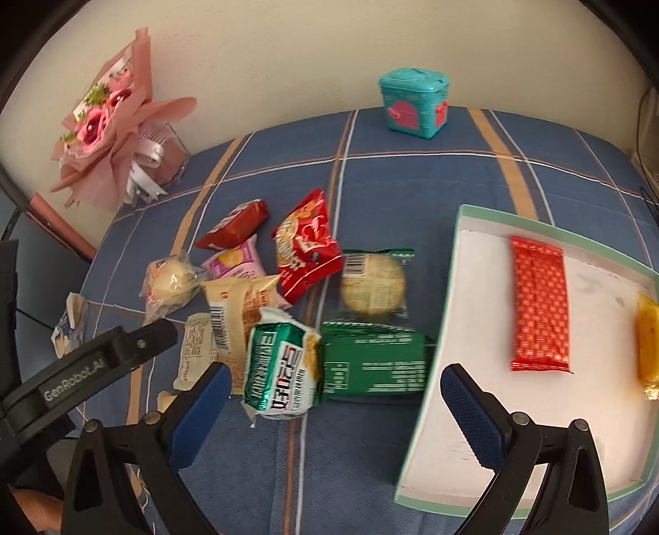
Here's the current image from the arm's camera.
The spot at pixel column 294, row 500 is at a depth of 0.144 meters.
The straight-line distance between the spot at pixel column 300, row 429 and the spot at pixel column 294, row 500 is 0.063 meters.
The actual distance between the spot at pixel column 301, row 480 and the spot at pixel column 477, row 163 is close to 0.354 meters.
